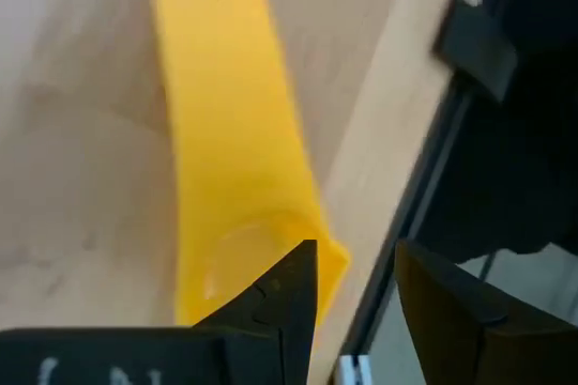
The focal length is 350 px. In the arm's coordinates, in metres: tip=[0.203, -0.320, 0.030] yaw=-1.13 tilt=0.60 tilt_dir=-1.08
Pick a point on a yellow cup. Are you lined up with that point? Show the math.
Yellow cup: at (247, 198)
Spot straight below the gripper: (303, 224)
Offset right in the picture ≈ -0.021 m
Offset up in the picture ≈ 0.014 m
Picture right, in the arm's axes = (cos(yaw), sin(yaw)) = (cos(-1.13), sin(-1.13)) = (0.427, -0.904)
Picture up, in the arm's axes = (-sin(yaw), cos(yaw)) = (0.904, 0.427)
Move = offset right * picture right + offset up * picture up = -0.021 * (0.427, -0.904) + 0.014 * (0.904, 0.427) = (0.004, 0.025) m
Goal = tip + move = (0.203, -0.320) + (0.004, 0.025) = (0.207, -0.295) m
Length of the move = sqrt(0.004^2 + 0.025^2) = 0.025 m
Lined up (within 0.02 m)? 0.025 >= 0.02, so no
